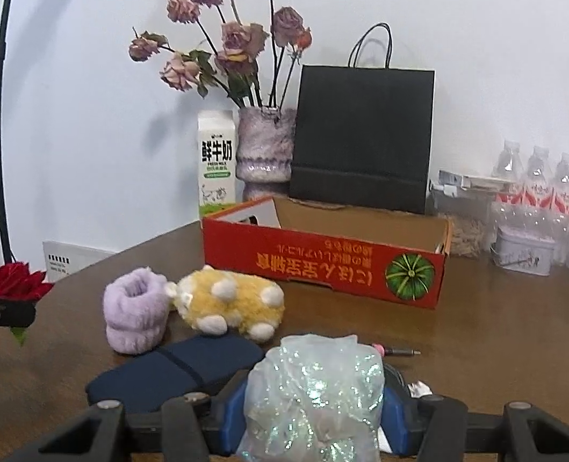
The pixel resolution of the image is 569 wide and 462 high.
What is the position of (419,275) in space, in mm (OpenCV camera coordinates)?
(156, 49, 443)

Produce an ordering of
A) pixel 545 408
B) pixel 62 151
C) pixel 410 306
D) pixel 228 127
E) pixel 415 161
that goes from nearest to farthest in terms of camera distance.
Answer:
pixel 545 408 < pixel 410 306 < pixel 415 161 < pixel 228 127 < pixel 62 151

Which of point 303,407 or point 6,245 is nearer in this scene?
point 303,407

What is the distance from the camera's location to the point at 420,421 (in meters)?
0.09

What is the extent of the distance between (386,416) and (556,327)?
1.399 feet

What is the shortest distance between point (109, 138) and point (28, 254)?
2.172ft

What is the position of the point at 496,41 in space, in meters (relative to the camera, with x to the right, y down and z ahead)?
(0.406, -0.395, 0.652)

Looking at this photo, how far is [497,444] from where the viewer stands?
0.08 m

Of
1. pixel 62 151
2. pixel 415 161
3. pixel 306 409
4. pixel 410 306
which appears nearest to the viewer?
pixel 306 409

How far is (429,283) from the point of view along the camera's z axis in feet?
1.44

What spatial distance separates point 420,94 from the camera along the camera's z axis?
0.63 metres

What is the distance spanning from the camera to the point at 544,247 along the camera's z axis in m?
0.58

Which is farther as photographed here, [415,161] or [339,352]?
[415,161]

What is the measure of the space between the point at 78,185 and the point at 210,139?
0.64 meters

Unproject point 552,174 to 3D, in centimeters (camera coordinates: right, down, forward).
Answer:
(52.0, -13.0, 65.4)

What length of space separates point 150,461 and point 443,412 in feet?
0.67

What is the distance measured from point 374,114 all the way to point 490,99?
24.9cm

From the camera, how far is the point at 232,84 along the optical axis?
0.75 m

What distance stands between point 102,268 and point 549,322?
0.63 metres

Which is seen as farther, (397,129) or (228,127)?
(228,127)

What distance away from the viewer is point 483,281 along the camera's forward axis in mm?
544

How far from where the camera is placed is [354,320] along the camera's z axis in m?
0.42

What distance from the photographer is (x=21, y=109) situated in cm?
118.8
